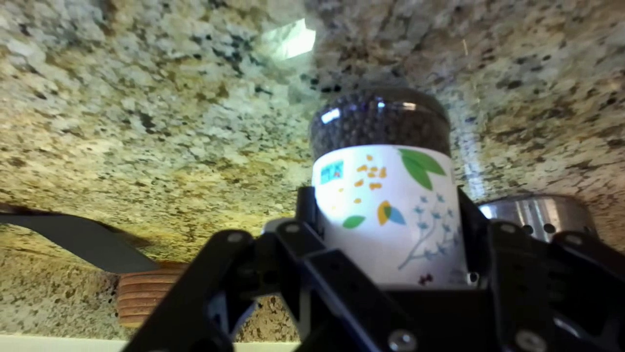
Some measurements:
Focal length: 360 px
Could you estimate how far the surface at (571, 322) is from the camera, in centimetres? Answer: around 11.3 centimetres
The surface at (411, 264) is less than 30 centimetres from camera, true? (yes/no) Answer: yes
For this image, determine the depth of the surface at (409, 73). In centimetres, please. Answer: around 17.9 centimetres
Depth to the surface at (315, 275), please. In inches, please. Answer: around 3.6 inches
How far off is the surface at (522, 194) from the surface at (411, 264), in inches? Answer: around 9.4 inches
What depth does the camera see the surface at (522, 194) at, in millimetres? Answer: around 309 millimetres
